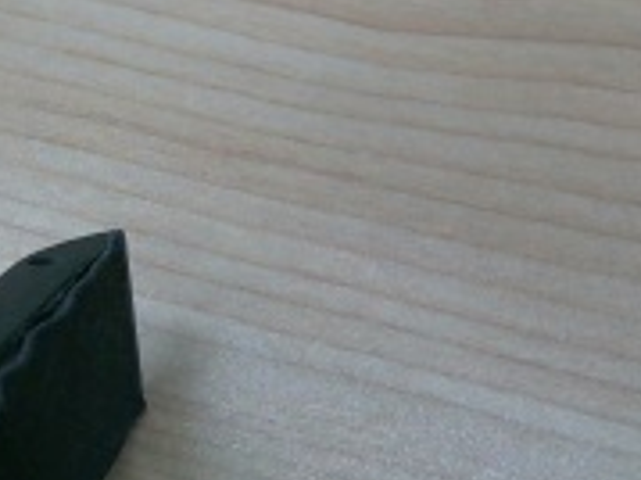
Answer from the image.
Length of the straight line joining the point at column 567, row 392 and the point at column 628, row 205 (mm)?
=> 29 millimeters
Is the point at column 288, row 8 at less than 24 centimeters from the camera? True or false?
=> True
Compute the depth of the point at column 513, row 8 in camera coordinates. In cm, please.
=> 12.5 centimeters
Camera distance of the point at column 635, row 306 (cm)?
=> 10.0 centimeters
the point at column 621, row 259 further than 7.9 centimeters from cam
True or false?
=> True
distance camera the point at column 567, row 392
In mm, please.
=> 96 millimeters
